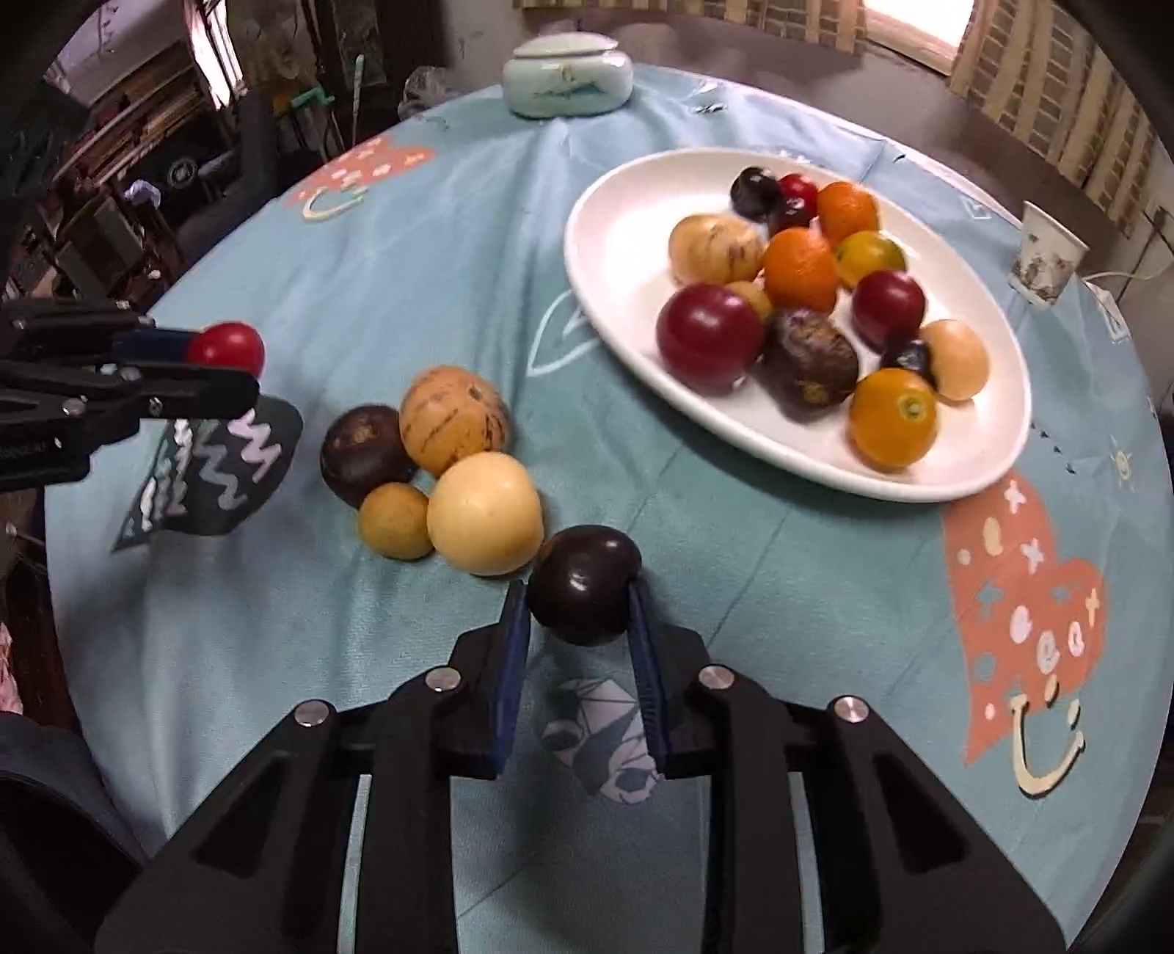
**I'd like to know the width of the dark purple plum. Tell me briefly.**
Something like 1.1 inches.

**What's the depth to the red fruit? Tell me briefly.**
About 4.4 inches.

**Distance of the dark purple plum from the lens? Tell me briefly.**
The depth is 4.5 inches.

